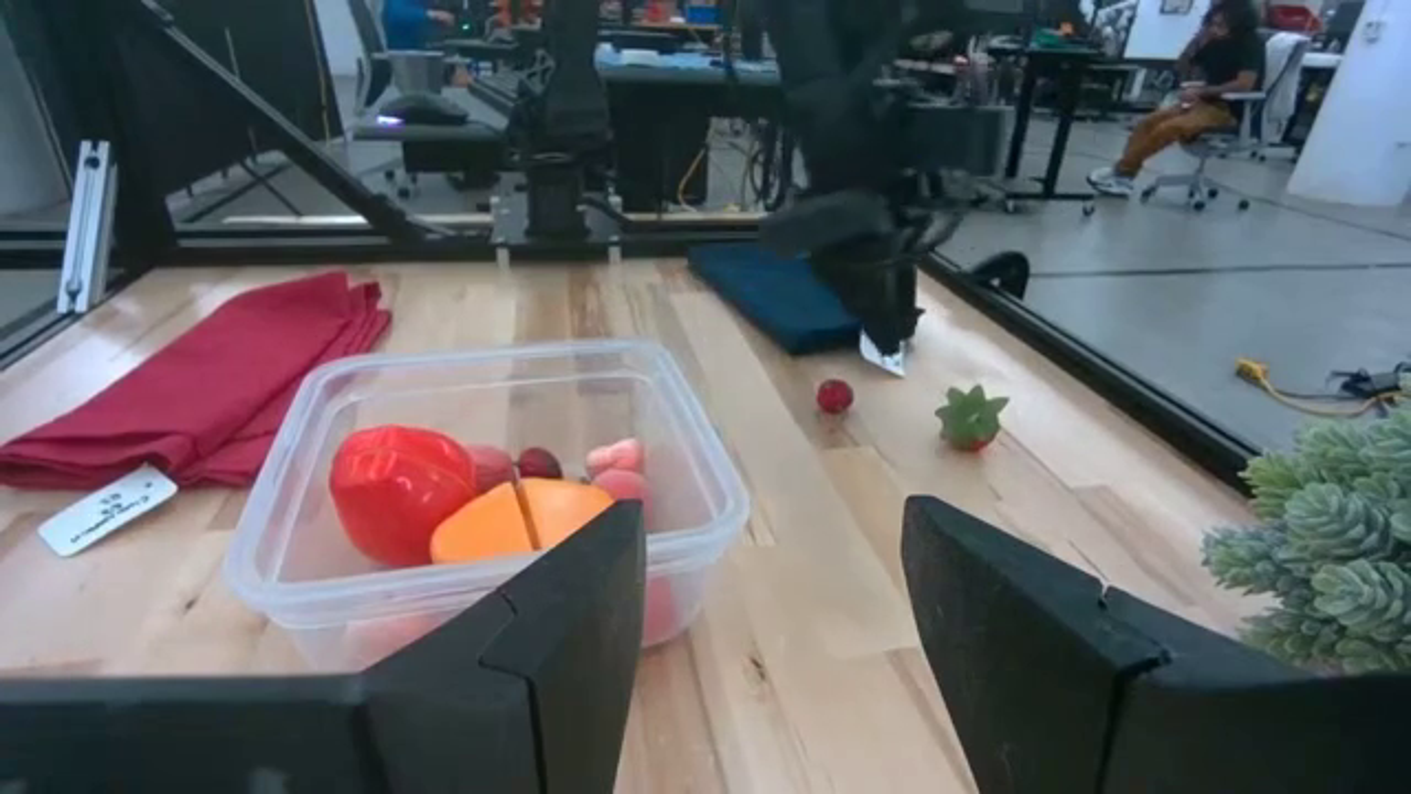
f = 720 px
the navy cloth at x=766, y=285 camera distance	622 mm
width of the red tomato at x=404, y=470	52 mm
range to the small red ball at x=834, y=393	455 mm
